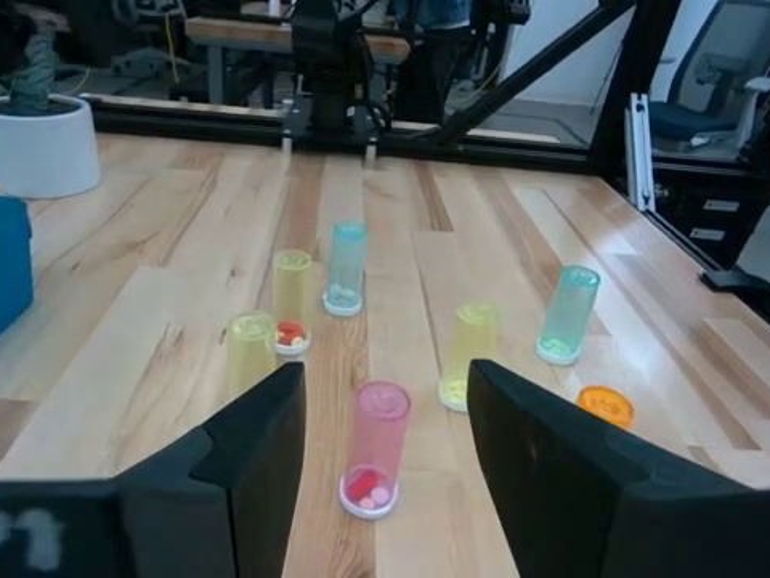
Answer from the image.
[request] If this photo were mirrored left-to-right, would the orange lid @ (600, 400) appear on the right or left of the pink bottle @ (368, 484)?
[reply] left
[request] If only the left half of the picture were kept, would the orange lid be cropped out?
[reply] yes
